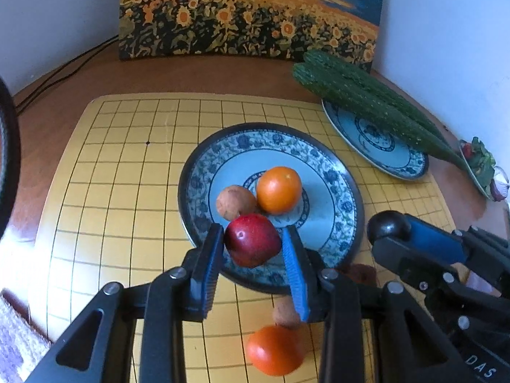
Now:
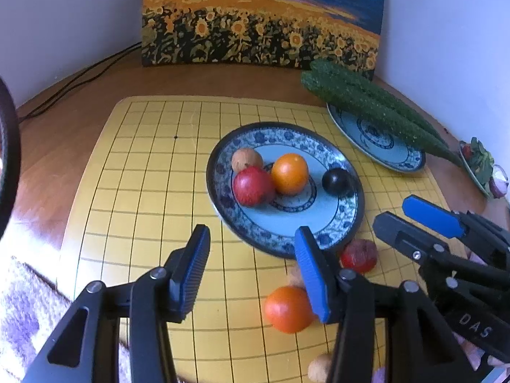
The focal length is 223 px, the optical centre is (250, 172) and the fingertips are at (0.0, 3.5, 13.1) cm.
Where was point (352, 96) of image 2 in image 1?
[350, 92]
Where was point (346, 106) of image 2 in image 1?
[343, 103]
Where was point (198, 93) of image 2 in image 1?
[176, 89]
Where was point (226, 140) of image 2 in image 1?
[204, 146]
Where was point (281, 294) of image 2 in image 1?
[267, 333]
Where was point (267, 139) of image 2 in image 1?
[252, 144]
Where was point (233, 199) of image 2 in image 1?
[211, 220]
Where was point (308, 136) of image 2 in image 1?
[301, 139]
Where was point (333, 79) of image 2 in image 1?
[329, 72]
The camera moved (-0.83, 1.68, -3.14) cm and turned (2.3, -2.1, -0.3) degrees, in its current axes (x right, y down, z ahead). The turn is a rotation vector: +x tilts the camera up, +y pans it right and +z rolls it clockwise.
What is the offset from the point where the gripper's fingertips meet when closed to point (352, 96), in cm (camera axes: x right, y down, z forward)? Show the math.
Same point in image 1: (350, 92)
Lens distortion: too large to triangulate
Depth ~ 25.3 cm
Right of the camera ~ 13.1 cm
Down from the camera ~ -9.7 cm
From the fingertips = (right, down, depth) - fingertips = (13.1, -9.7, 25.3) - (0.0, 3.5, 13.1) = (13.1, -13.2, 12.2) cm
If I closed now, would that point be between the fingertips? no
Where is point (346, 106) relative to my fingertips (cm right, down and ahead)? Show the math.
Same point in image 1: (343, 103)
Lens distortion: too large to triangulate
Depth ~ 26.0 cm
Right of the camera ~ 12.3 cm
Down from the camera ~ -8.6 cm
From the fingertips = (right, down, depth) - fingertips = (12.3, -8.6, 26.0) - (0.0, 3.5, 13.1) = (12.3, -12.1, 12.9) cm
If I closed now, would that point be between the fingertips? no
